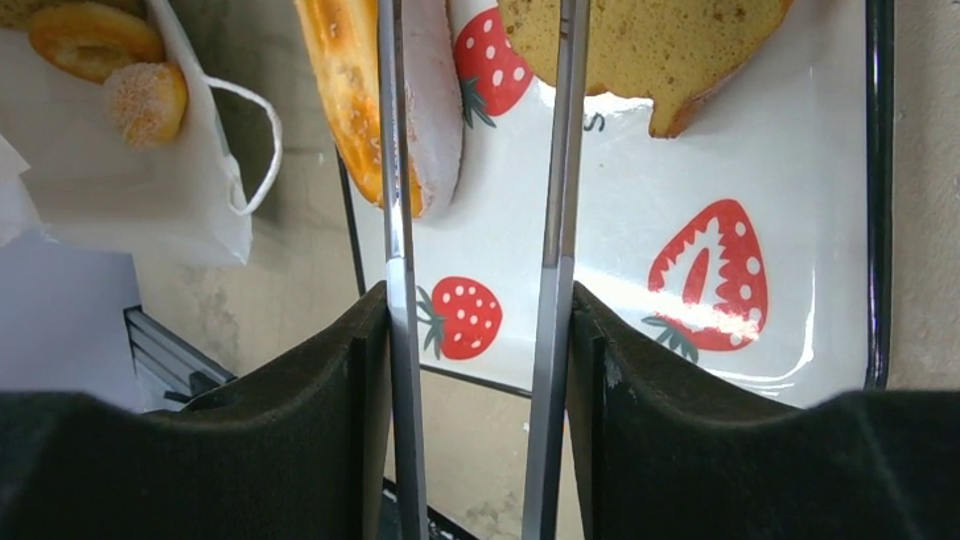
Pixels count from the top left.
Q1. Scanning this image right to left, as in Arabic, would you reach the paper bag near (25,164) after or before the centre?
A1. after

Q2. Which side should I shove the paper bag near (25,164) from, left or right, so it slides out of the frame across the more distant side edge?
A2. left

